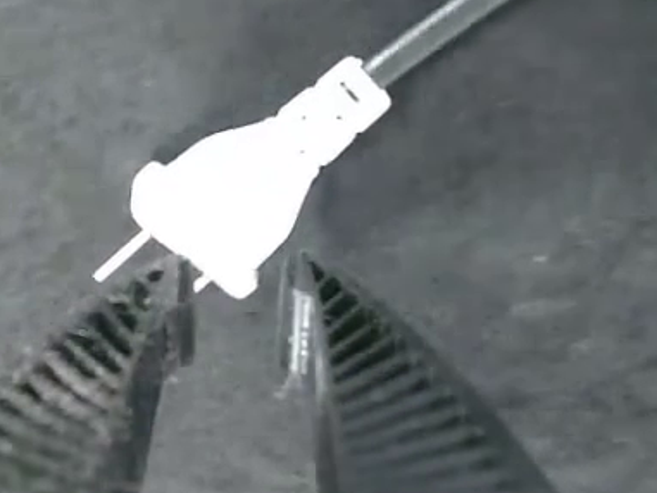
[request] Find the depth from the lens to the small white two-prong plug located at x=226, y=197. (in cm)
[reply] 11.7 cm
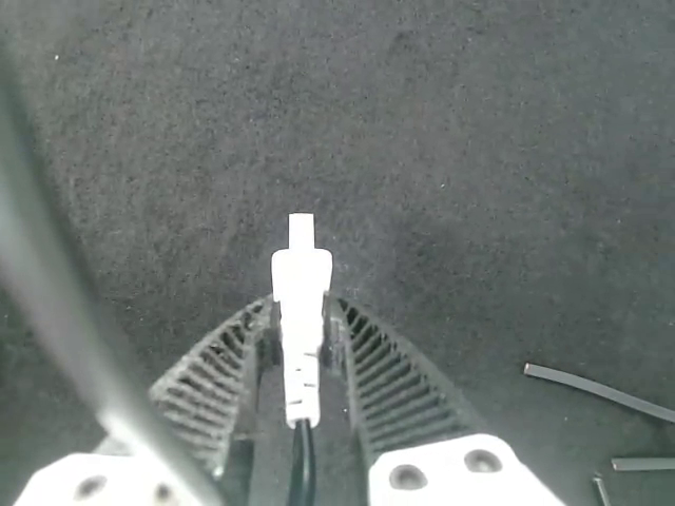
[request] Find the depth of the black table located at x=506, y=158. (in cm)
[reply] 20.3 cm
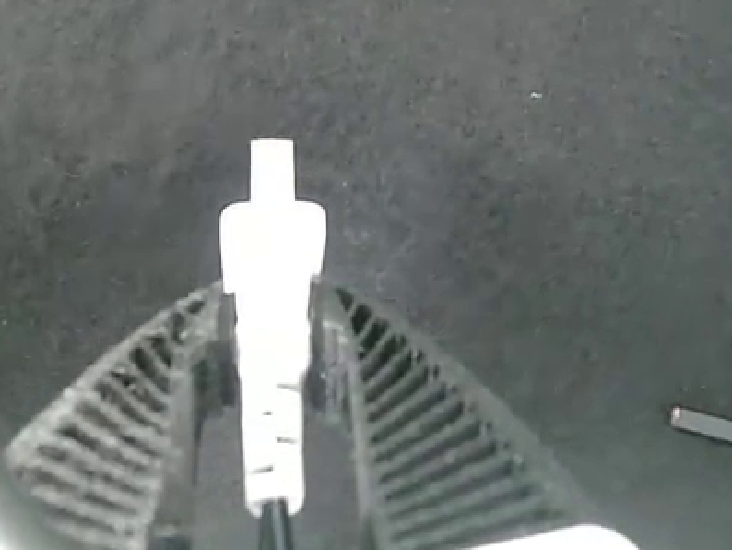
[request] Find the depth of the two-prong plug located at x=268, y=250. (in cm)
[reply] 12.8 cm
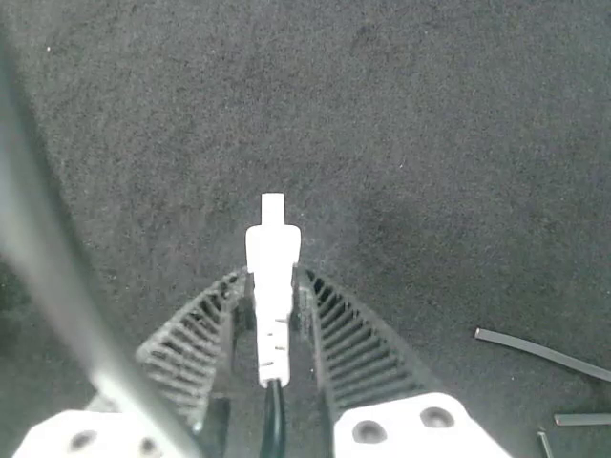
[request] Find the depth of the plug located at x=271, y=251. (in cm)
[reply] 12.8 cm
